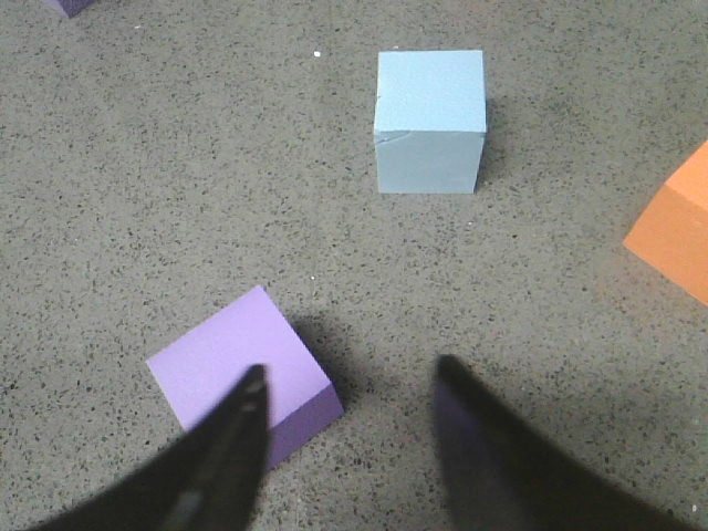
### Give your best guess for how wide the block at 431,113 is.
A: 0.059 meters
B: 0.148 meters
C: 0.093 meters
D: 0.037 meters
A

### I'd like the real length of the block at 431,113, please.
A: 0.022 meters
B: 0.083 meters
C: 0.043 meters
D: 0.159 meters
B

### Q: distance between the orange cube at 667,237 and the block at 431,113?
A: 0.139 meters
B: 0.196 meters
A

